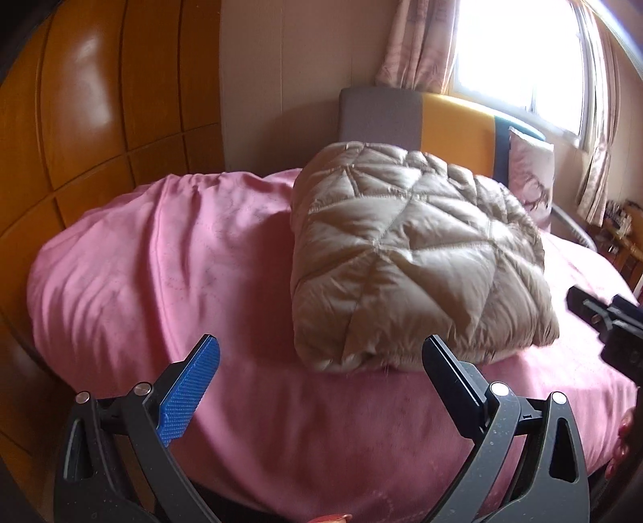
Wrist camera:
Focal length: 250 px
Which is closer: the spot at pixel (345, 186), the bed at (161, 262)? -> the spot at pixel (345, 186)
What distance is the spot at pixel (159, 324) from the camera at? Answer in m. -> 0.237 m
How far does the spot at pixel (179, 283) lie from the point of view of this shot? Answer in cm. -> 30.0 cm
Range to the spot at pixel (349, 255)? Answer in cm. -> 20.3 cm
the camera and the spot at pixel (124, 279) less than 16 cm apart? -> no
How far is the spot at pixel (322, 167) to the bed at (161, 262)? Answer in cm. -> 28.8 cm
